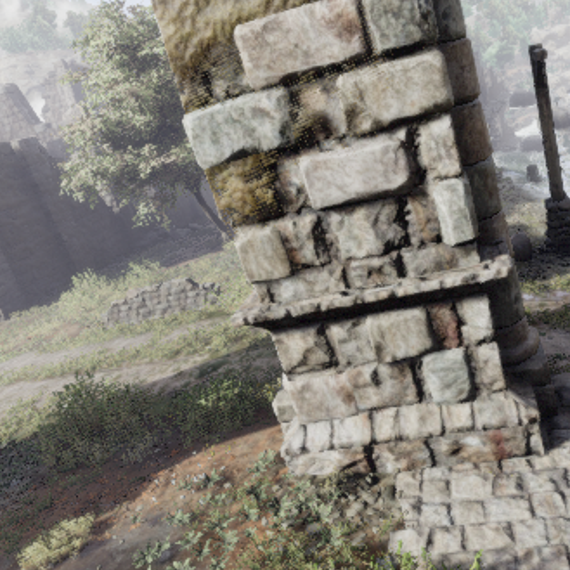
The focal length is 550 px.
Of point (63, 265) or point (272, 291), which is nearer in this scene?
point (272, 291)

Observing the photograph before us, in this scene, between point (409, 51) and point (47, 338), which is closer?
point (409, 51)

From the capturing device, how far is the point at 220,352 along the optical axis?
1140cm

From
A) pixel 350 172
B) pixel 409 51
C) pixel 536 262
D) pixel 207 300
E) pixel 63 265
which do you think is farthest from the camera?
pixel 63 265

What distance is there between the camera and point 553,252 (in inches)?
494

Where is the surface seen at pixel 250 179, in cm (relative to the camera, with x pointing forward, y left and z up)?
(584, 32, 110)

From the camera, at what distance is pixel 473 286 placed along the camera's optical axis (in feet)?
18.0

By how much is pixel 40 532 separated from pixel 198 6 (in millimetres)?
6452

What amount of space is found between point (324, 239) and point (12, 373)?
10.9 metres

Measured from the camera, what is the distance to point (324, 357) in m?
6.43

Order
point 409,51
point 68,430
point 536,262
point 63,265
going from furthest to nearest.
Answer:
point 63,265
point 536,262
point 68,430
point 409,51

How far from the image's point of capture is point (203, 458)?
7.99 meters

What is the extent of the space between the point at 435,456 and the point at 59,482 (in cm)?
559

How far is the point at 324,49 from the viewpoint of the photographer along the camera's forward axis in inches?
199

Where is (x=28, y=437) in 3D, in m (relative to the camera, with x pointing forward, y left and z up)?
(10.86, 4.44, -2.69)

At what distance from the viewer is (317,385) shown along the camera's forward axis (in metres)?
6.57

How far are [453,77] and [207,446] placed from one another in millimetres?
5840

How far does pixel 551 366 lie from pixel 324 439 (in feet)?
12.4

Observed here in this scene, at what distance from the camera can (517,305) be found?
626cm

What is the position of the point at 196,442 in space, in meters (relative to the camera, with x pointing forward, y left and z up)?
(8.48, 1.22, -2.28)

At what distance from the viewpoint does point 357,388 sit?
6476 mm

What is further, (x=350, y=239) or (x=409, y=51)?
(x=350, y=239)

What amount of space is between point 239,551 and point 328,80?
4877 millimetres
